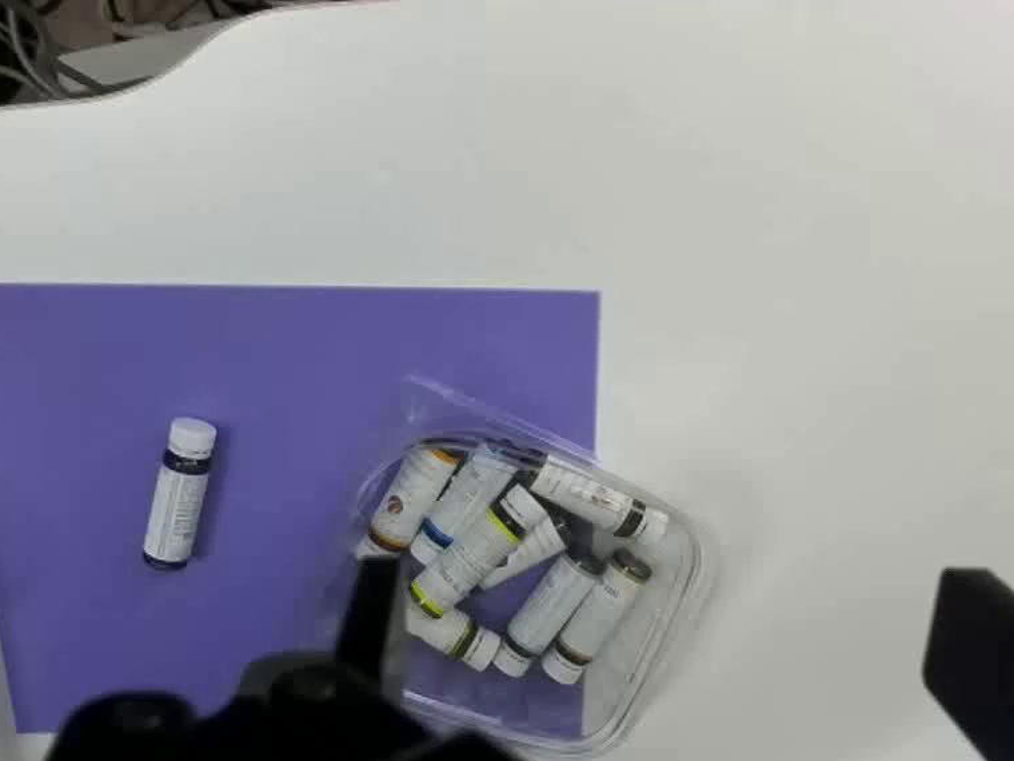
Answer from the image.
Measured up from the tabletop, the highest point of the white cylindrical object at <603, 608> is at 3 cm.
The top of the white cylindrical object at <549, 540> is 4 cm above the tabletop.
